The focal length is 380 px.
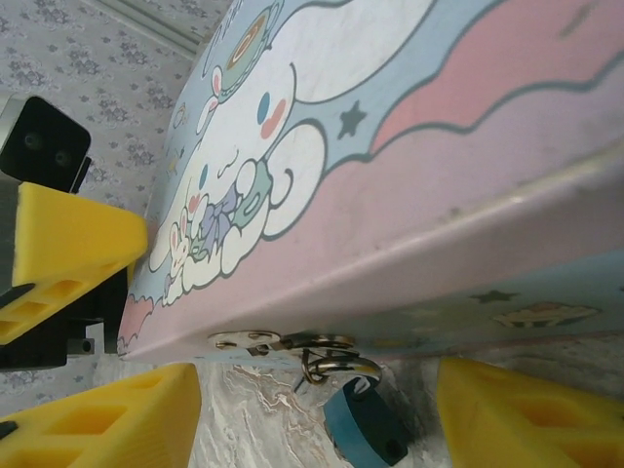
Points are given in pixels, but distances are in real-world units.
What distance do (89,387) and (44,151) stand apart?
579 millimetres

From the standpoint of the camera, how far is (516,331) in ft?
0.266

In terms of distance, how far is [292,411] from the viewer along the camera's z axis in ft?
0.542

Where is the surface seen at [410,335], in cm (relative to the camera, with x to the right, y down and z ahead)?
(2.2, 2.3, 8.7)

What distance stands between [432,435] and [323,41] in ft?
0.352

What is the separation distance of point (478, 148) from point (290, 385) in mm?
158

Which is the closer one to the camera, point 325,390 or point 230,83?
point 230,83

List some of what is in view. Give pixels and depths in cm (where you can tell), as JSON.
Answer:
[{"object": "tiny blue padlock", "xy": [366, 429], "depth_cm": 10.4}, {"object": "hasp", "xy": [292, 343]}, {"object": "light-blue cartoon tin", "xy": [409, 146], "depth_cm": 4.5}]

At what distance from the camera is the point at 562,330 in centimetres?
8.0

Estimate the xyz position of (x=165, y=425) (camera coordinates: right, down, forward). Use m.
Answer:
(-0.029, 0.038, 0.075)

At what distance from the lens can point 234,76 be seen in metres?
0.108

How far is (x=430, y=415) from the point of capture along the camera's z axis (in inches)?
4.41

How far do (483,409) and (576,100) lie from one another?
0.058 meters

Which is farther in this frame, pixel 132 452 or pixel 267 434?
pixel 267 434

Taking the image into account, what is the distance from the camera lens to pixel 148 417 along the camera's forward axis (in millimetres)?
68

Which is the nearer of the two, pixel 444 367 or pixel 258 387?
pixel 444 367

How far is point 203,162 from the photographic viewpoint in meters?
0.114

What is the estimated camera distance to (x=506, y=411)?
65 millimetres
